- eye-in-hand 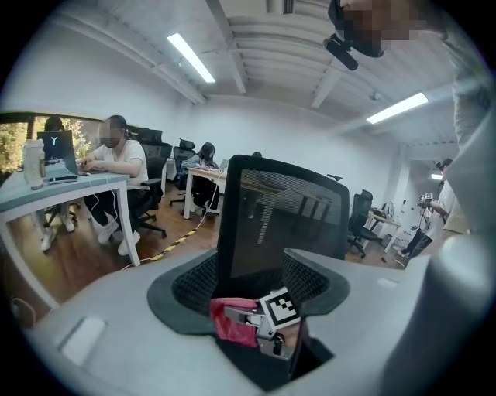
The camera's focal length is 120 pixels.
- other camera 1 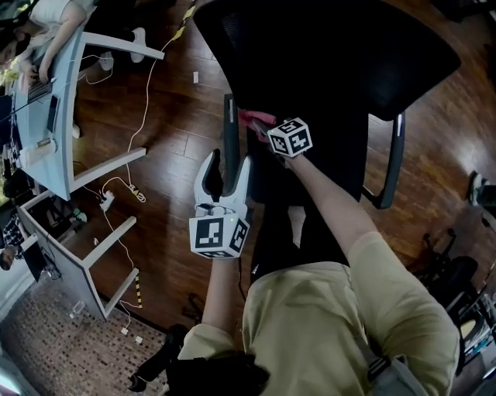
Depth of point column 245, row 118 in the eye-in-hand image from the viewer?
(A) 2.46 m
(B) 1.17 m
A
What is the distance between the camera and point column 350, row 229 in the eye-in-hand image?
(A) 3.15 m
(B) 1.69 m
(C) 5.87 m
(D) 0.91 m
B
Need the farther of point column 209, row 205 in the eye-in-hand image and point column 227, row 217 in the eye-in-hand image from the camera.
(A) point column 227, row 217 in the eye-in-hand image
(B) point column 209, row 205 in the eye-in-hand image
B
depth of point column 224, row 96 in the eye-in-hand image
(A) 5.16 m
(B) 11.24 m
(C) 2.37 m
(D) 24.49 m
C
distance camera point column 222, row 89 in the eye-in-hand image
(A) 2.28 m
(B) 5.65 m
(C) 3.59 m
A
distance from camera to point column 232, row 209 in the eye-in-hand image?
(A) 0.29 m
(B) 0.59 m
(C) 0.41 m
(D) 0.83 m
A
